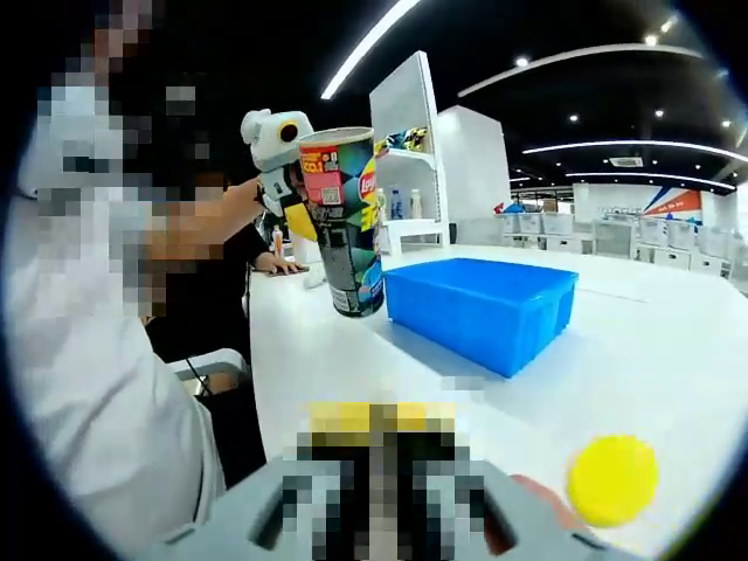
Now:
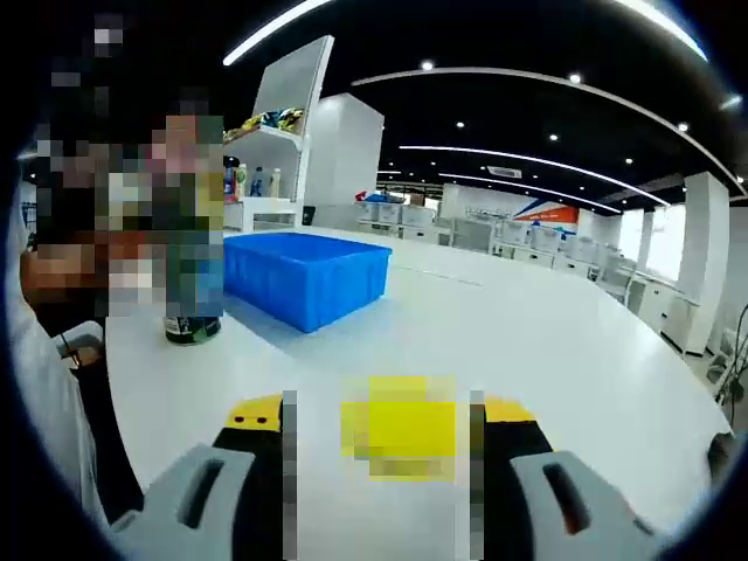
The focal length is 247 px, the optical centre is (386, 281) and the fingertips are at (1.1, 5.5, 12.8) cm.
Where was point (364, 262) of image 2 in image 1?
[560, 293]
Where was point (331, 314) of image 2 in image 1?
[530, 355]
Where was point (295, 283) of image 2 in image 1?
[496, 323]
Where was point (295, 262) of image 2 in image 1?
[496, 300]
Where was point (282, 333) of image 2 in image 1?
[475, 377]
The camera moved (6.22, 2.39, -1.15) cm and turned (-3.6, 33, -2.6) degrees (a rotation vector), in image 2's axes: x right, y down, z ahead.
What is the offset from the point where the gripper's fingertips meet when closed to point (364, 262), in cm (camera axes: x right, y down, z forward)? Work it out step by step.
Match in image 1: (560, 293)
Lens distortion: too large to triangulate
Depth ≈ 28.9 cm
Right of the camera = (x − centre x) × depth / focal length = (364 − 386) × 28.9 / 247 = -2.6 cm
Down from the camera = (y − centre y) × depth / focal length = (262 − 281) × 28.9 / 247 = -2.2 cm
Offset = (right, down, depth) − fingertips = (-2.6, -2.2, 28.9) − (1.1, 5.5, 12.8) = (-3.7, -7.7, 16.1) cm
Between the fingers? no
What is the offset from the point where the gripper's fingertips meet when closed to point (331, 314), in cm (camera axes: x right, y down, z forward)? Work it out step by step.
Match in image 1: (530, 355)
Lens distortion: too large to triangulate
Depth ≈ 26.4 cm
Right of the camera = (x − centre x) × depth / focal length = (331 − 386) × 26.4 / 247 = -5.9 cm
Down from the camera = (y − centre y) × depth / focal length = (314 − 281) × 26.4 / 247 = 3.5 cm
Offset = (right, down, depth) − fingertips = (-5.9, 3.5, 26.4) − (1.1, 5.5, 12.8) = (-7.0, -2.0, 13.6) cm
Between the fingers? no
